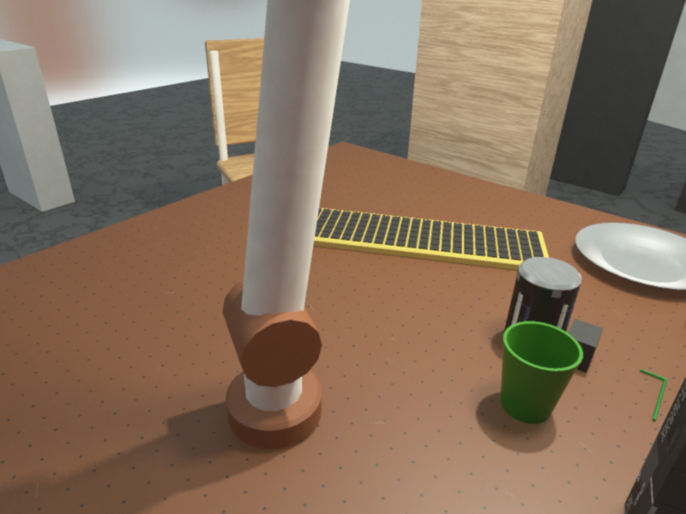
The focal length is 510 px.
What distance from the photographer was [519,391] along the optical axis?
54.2 centimetres

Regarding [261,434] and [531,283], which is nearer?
[261,434]

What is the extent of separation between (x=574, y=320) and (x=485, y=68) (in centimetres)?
126.9

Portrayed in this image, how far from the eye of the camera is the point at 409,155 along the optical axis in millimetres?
2017

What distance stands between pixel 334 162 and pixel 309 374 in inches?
30.93

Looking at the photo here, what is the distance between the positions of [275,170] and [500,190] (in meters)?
0.836

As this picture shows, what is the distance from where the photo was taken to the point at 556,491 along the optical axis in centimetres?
49.1

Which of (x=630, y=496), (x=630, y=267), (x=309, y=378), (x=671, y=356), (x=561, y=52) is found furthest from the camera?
(x=561, y=52)

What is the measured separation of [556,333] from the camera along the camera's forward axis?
56.6 cm

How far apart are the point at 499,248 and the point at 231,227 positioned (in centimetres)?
47.9

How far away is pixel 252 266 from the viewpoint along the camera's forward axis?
1.482 ft

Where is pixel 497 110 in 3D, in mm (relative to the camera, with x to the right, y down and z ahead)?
(520, -491, 1727)

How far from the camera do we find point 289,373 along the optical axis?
48.9 cm

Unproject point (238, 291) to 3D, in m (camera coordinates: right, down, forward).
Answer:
(-0.102, 0.034, 0.506)

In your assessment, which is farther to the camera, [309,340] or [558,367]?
[558,367]

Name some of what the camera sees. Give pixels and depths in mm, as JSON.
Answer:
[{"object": "hex key", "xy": [660, 393], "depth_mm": 602}, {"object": "keyboard", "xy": [427, 239], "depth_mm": 892}, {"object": "can", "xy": [544, 293], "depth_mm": 609}, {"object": "cup", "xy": [529, 381], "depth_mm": 526}]

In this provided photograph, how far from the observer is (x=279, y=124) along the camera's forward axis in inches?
15.31

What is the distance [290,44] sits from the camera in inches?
14.31
